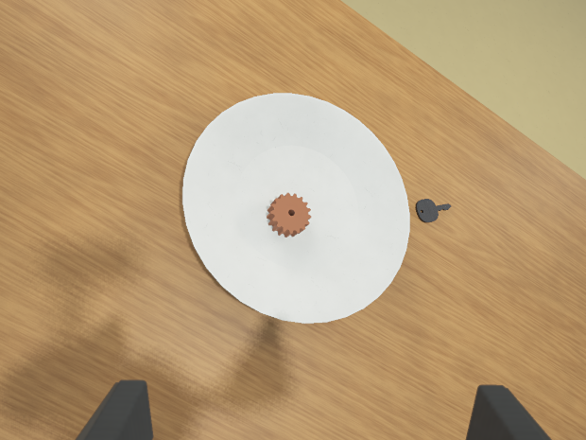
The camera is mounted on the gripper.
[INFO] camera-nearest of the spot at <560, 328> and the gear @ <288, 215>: gear @ <288, 215>
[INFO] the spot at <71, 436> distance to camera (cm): 26.2
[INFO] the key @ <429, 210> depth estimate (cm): 42.2
